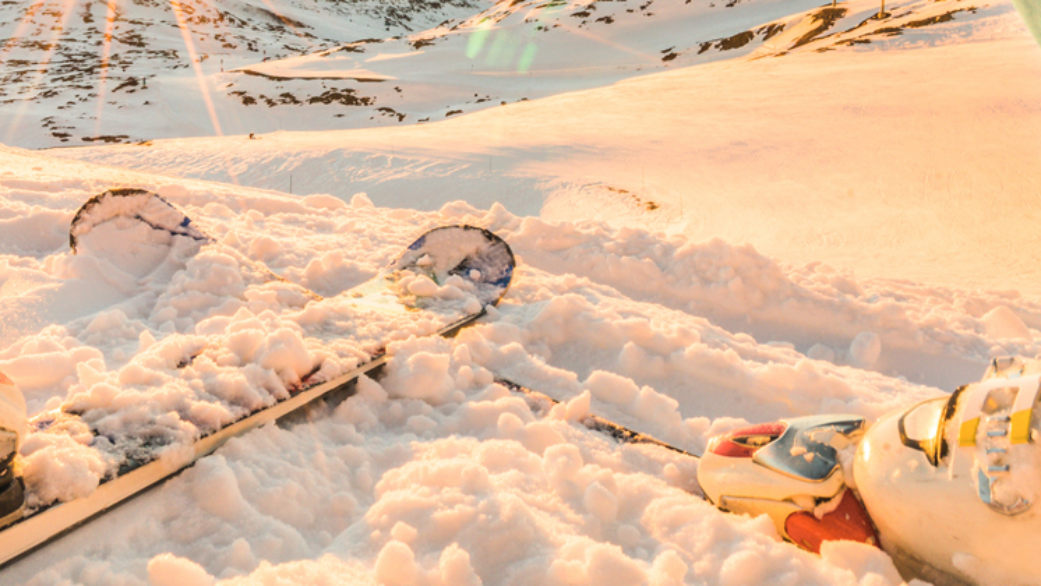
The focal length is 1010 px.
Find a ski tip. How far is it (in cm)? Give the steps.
Position in the image: (133, 209)
Edge pixels: (77, 211), (201, 228)
Apparent size = √((201 - 77)² + (228 - 211)²) = 125 px
Real size ≈ 12.3 cm
Depth = focal length · real size / apparent size = 1010 · 12.3 / 125 = 99.4 cm
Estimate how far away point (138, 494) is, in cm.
59.3
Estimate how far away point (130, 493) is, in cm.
58.8
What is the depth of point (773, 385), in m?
0.832
